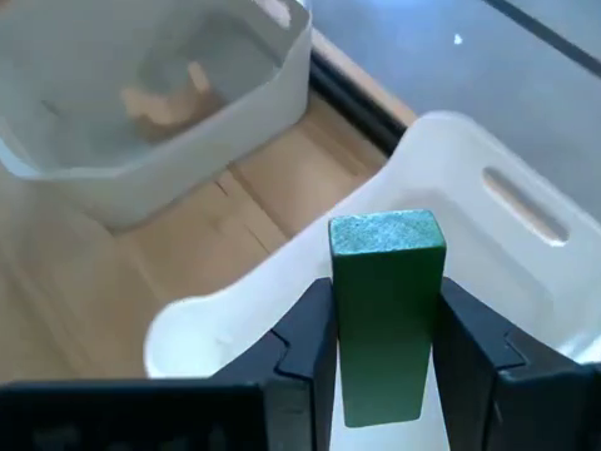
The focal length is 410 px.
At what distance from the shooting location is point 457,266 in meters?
0.26

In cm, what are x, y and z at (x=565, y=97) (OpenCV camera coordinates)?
(73.0, -35.5, 104.5)

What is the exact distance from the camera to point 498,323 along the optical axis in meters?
0.07

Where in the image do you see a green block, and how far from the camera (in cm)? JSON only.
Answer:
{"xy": [386, 312], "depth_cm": 9.4}

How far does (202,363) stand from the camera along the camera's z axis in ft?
0.76

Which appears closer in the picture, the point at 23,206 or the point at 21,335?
the point at 21,335

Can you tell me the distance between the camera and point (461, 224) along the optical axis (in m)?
0.27

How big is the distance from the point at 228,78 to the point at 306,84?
8.0cm

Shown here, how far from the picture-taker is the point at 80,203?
0.842 feet

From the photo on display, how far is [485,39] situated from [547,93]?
0.797ft

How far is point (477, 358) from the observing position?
0.210 feet

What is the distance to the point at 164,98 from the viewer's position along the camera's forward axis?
0.31 m

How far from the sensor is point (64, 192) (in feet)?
0.78

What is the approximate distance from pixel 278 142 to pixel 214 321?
0.490 ft

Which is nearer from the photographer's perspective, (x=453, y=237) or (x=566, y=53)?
(x=453, y=237)

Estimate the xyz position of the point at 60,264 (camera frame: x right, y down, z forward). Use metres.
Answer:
(-0.158, 0.026, 0.284)

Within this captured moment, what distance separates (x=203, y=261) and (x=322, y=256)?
0.08 metres

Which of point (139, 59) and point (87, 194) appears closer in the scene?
point (87, 194)
